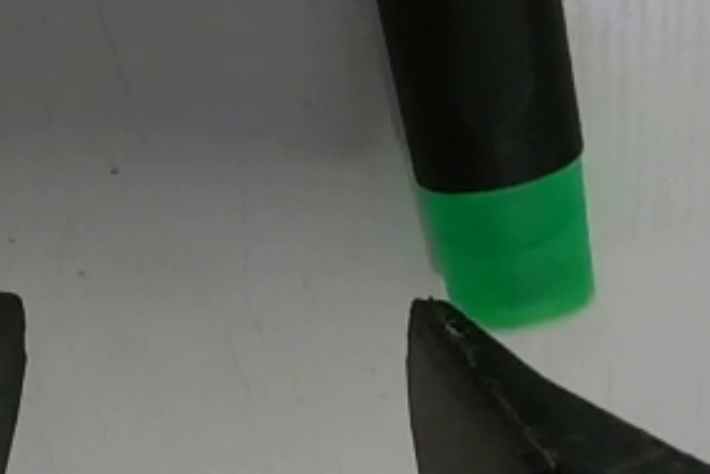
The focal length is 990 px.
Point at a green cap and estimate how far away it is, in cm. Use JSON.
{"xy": [512, 250], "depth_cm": 16.6}
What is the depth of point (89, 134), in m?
0.175
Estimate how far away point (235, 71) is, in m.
0.166
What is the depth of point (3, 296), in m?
0.146
